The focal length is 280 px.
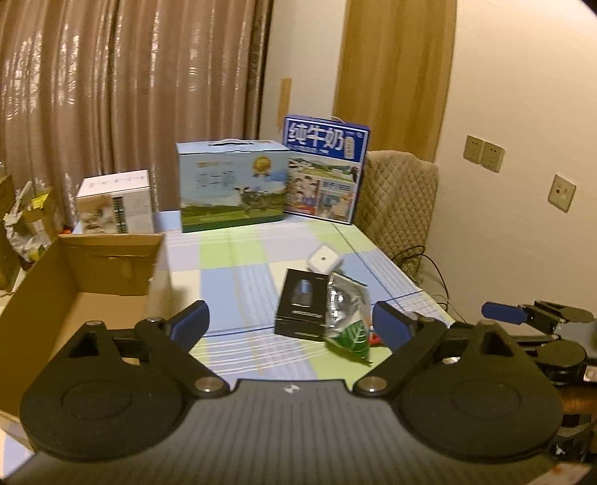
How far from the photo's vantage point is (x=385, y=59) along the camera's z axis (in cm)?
72.9

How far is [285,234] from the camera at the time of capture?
0.713 m

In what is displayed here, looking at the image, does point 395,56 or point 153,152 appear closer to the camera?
point 395,56

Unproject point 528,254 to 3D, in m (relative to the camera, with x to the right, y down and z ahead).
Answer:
(0.768, 0.061, 0.660)

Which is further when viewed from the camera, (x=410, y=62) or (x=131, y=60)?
(x=131, y=60)

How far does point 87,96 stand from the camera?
105.6 centimetres

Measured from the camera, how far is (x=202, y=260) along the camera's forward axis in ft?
1.885

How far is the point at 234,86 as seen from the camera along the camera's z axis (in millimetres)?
1313

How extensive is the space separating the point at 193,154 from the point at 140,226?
8.30 inches

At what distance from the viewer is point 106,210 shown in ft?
1.724

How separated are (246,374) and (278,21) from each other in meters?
1.457

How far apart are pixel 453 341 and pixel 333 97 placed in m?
0.822

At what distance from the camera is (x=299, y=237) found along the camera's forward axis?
705 mm

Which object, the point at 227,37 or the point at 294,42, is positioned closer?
the point at 294,42

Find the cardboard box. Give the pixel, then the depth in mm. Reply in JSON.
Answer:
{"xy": [80, 283], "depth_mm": 407}

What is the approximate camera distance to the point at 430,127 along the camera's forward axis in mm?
929

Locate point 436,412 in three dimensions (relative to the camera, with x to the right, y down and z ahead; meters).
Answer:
(0.031, 0.038, 0.045)

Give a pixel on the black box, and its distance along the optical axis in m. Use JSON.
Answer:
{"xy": [303, 304], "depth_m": 0.437}

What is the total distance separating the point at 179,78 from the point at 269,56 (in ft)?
1.636
